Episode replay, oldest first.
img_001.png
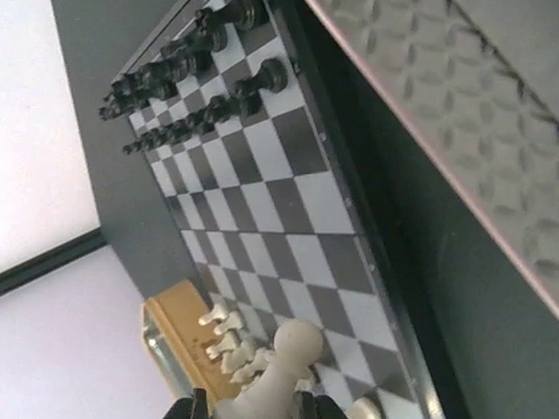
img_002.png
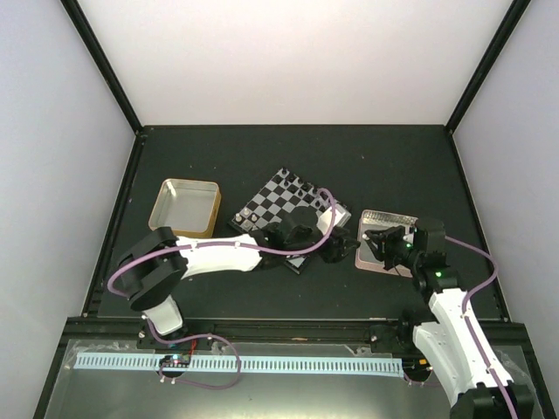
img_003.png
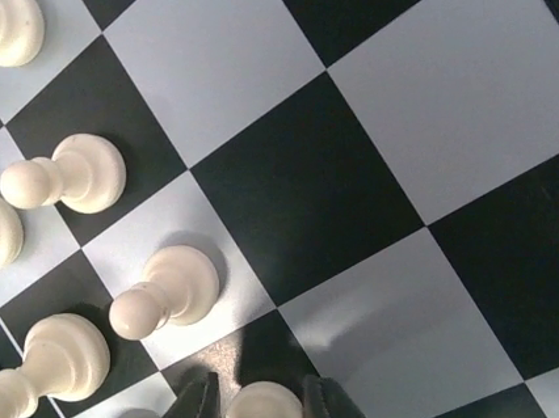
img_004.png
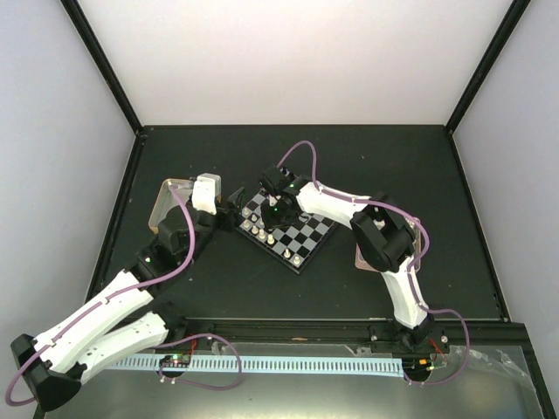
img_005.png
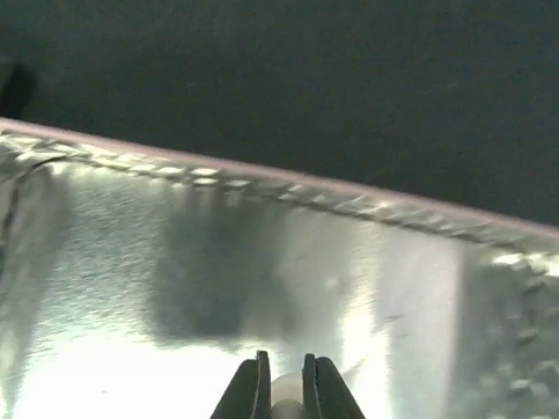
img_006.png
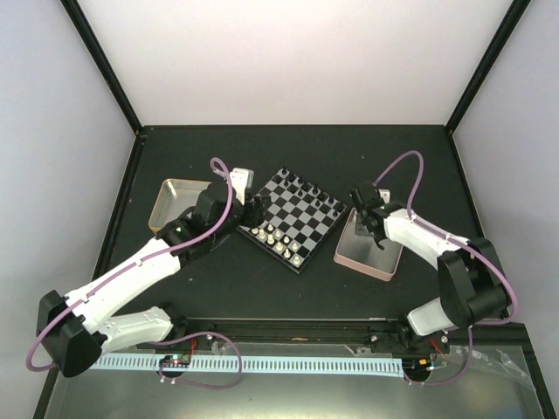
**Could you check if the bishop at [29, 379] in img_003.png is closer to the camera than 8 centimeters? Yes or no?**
No

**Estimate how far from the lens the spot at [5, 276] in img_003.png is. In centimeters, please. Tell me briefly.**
About 11.5 centimeters.

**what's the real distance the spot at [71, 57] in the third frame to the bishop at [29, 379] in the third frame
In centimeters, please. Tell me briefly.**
Around 6.4 centimeters.

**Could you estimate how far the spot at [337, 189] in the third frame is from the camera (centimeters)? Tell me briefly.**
Approximately 9.1 centimeters.

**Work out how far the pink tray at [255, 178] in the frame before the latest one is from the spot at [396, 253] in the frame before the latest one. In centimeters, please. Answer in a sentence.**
It comes to 6.6 centimeters.

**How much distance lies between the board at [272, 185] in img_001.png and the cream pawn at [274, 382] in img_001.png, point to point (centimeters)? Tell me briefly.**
Around 19.9 centimeters, point to point.

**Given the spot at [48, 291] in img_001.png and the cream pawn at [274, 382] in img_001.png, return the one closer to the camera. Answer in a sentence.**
The cream pawn at [274, 382] in img_001.png sits closer.

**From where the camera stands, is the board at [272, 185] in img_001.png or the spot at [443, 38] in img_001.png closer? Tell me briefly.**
Should be the spot at [443, 38] in img_001.png.

